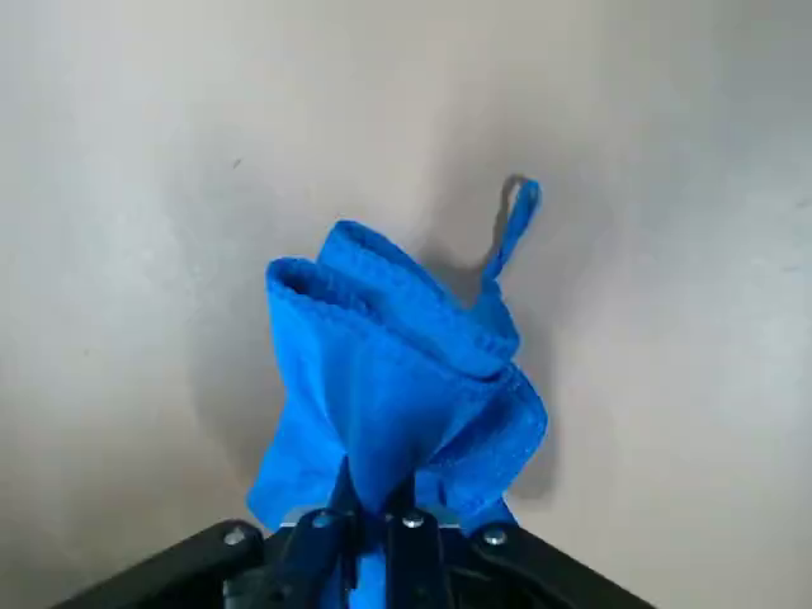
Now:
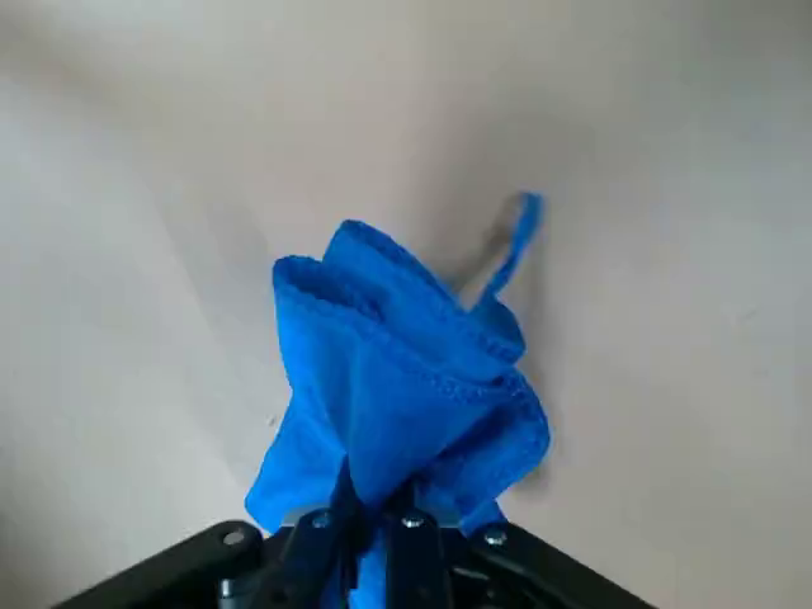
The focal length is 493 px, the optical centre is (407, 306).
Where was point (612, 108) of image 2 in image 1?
out of view
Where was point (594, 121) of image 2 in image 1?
out of view
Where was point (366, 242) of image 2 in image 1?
moved
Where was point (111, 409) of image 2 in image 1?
[29, 78]
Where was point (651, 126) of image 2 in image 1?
out of view
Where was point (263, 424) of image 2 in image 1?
[230, 160]
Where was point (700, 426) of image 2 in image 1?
[704, 310]
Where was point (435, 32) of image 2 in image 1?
out of view
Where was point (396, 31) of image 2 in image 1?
out of view
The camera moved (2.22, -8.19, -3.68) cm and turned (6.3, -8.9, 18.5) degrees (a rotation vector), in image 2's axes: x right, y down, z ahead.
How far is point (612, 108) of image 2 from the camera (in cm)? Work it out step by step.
Same point in image 1: out of view, so can't triangulate
Estimated depth ≈ 21.4 cm
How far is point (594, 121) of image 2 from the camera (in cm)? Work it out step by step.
Same point in image 1: out of view, so can't triangulate
Estimated depth ≈ 21.6 cm
